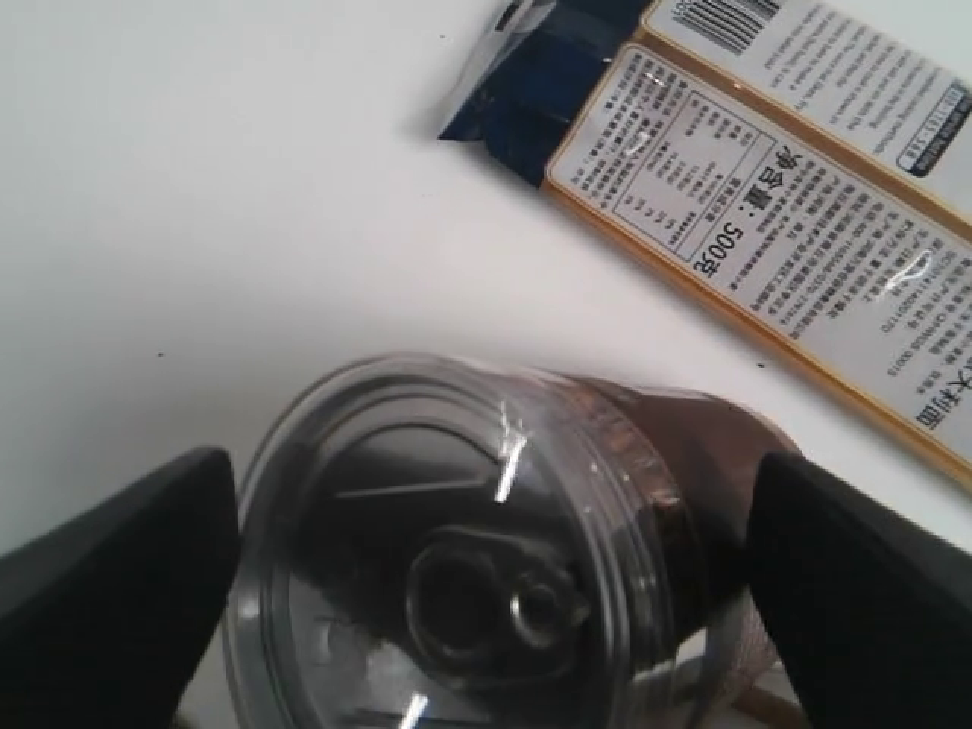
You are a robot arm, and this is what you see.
What distance is the flat packet at (760, 199) from the robot's fingertips? Measure in m. A rough figure will do.
Answer: around 0.13 metres
The silver pull-tab lid at (457, 594) closer than 0.03 metres to the fingertips?
Answer: yes
